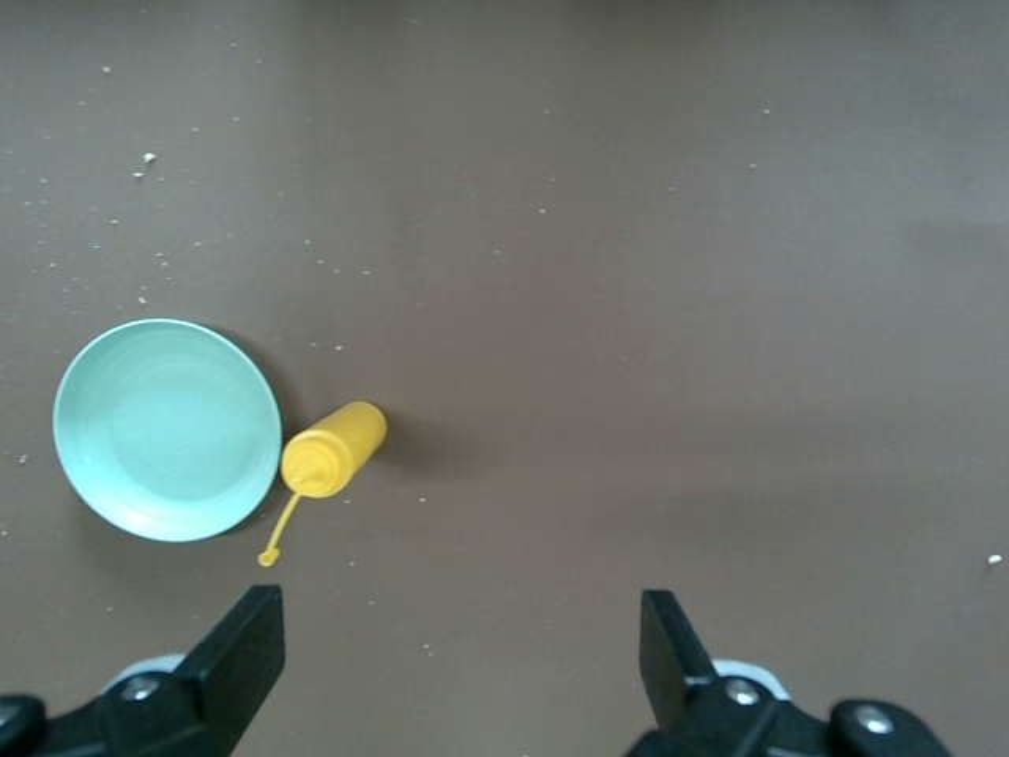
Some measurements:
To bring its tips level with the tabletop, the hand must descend 0.389 m.
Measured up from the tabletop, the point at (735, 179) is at 0.000 m.
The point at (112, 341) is 0.023 m above the tabletop.
